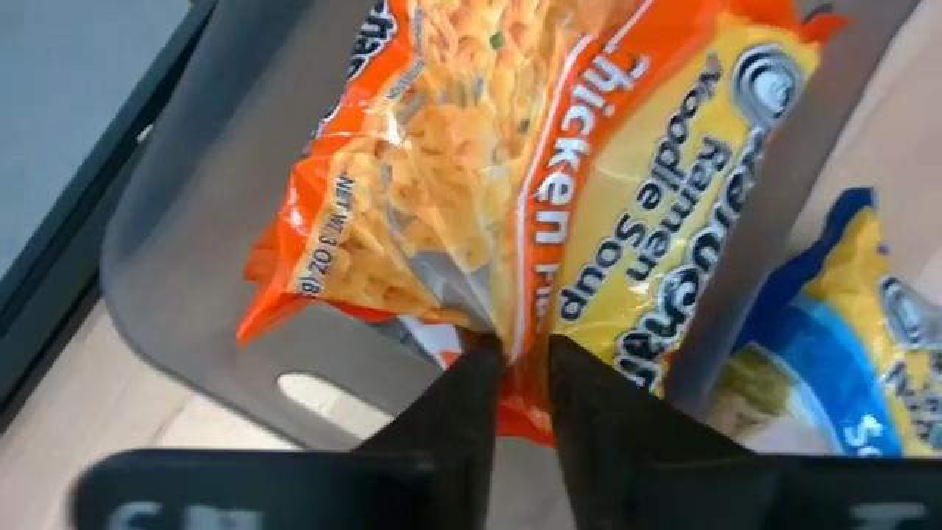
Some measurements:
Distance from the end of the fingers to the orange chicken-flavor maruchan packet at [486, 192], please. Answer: 0.037 m
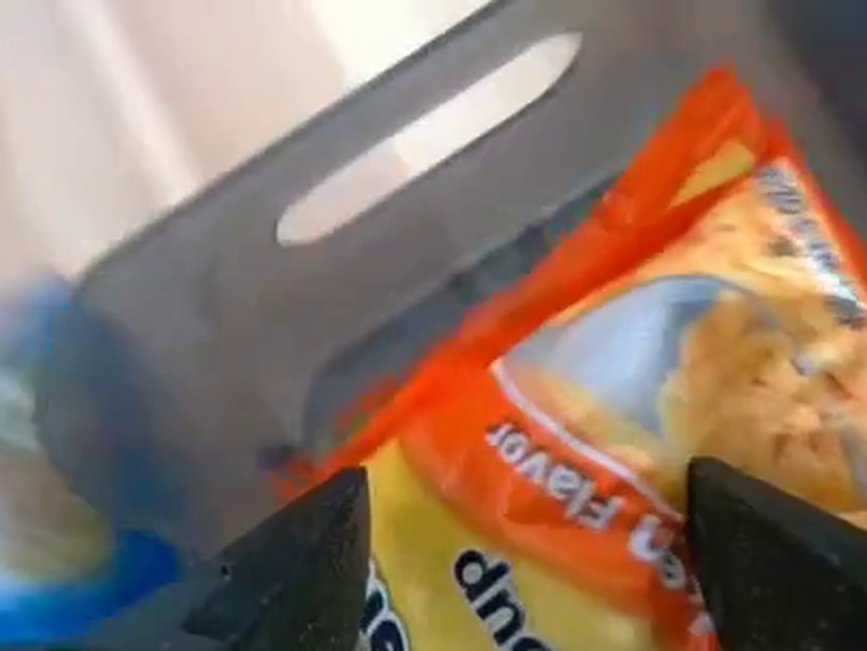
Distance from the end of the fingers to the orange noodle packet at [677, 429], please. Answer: 0.025 m
